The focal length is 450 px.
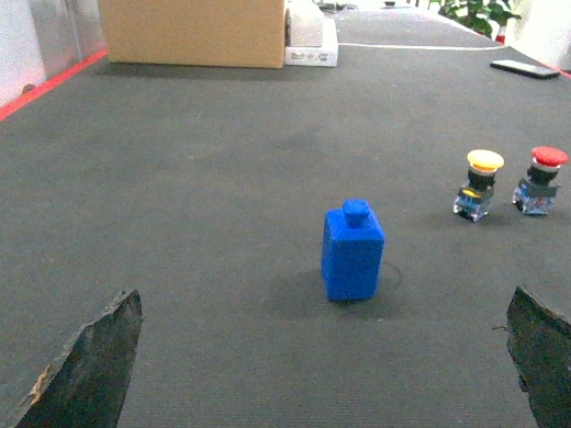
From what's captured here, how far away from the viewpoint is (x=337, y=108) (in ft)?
2.963

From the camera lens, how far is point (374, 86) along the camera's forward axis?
1.049 meters

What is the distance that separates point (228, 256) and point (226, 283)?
0.044 metres

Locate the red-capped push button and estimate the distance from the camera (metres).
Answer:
[541,180], 0.533 metres

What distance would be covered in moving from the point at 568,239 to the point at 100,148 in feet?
2.178

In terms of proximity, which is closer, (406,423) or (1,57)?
(406,423)

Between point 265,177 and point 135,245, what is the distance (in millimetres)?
216

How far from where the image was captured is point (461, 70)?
3.952ft

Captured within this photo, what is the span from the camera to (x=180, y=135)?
75.6 cm

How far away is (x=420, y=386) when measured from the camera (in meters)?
0.342

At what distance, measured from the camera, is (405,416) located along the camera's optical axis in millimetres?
322

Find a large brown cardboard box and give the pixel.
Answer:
(193, 7)

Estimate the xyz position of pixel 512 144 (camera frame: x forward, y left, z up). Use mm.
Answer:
(762, -391, 121)

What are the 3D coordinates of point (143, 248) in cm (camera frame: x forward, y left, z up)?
(48.1, 15.4, -3.7)

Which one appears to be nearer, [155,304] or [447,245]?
[155,304]

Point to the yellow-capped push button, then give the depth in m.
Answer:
(479,182), 0.516 m

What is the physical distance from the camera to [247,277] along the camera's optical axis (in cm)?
44.5

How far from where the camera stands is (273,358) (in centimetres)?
36.2

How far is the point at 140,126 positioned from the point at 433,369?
63.8 centimetres
